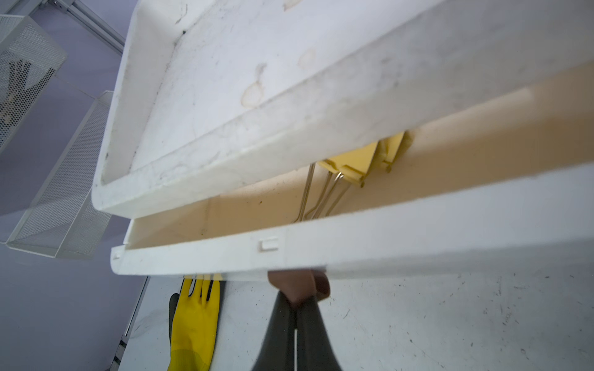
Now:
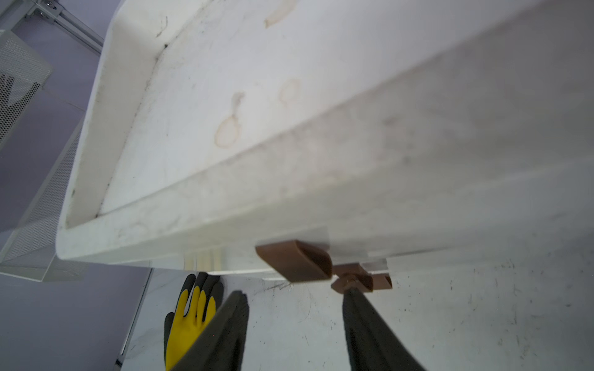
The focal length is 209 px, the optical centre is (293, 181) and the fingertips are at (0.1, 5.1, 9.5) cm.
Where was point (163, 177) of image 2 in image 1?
[195, 136]
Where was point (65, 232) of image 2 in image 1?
[101, 188]
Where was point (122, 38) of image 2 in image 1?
[146, 22]
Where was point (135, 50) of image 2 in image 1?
[156, 35]
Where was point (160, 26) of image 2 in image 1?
[180, 13]
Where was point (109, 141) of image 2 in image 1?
[136, 115]
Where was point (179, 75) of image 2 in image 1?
[201, 55]
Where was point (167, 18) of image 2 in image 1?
[187, 6]
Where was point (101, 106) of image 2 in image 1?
[128, 82]
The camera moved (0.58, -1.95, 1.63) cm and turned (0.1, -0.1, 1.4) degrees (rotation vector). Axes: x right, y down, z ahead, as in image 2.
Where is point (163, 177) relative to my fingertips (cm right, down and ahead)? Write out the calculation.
Same point in image 1: (195, 136)
Lens distortion: small
With the camera's turn undone = (195, 136) rotated by (-0.1, 0.1, -1.4) degrees = (194, 139)
Parallax in y = 139 − 177 = -38 px
Pixels from centre = 139 − 181 = -42 px
Depth = (focal length × move down − pixels from centre × move ahead) / parallax = (209 × (-1.95) − (-42) × 1.63) / (-38) = (-407.55 − (-68.46)) / (-38) = -339.09 / (-38) = 8.9 cm
Right of the camera = (x − centre x) × depth / focal length = (163 − 293) × 8.9 / 209 = -5.5 cm
Down from the camera = (y − centre y) × depth / focal length = (177 − 181) × 8.9 / 209 = -0.2 cm
From the fingertips = (right, down, depth) − fingertips = (-5.5, -0.2, 8.9) − (0.1, 5.1, 9.5) = (-5.6, -5.3, -0.6) cm
Between the fingers? no
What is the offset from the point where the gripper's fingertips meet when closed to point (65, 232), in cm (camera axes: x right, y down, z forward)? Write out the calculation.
Same point in image 1: (101, 188)
Lens distortion: small
With the camera's turn undone = (101, 188) rotated by (-0.1, 0.1, -1.4) degrees = (102, 193)
Parallax in y = 193 − 232 = -39 px
Pixels from centre = 193 − 181 = 12 px
Depth = (focal length × move down − pixels from centre × move ahead) / parallax = (209 × (-1.95) − 12 × 1.63) / (-39) = (-407.55 − 19.56) / (-39) = -427.11 / (-39) = 11.0 cm
Right of the camera ≈ -12.1 cm
Down from the camera ≈ 2.5 cm
From the fingertips = (right, down, depth) − fingertips = (-12.1, 2.5, 11.0) − (0.1, 5.1, 9.5) = (-12.2, -2.6, 1.5) cm
Between the fingers? no
